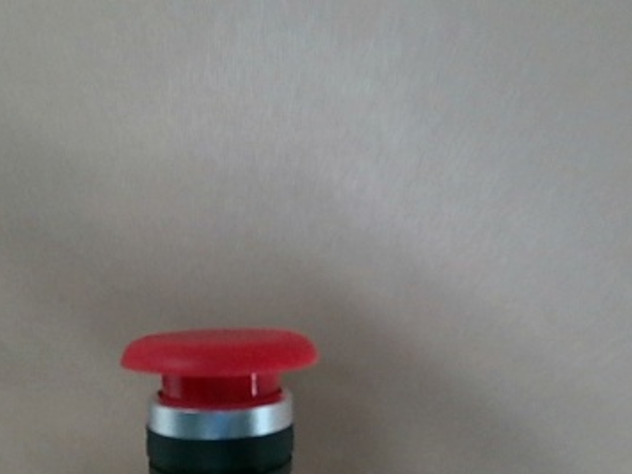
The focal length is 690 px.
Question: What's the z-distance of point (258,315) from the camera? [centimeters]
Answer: 23.1 centimeters

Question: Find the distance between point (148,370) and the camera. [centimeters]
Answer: 13.6 centimeters

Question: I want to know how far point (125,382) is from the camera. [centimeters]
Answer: 23.3 centimeters

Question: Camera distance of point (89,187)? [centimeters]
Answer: 23.1 centimeters

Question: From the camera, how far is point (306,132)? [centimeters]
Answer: 22.8 centimeters

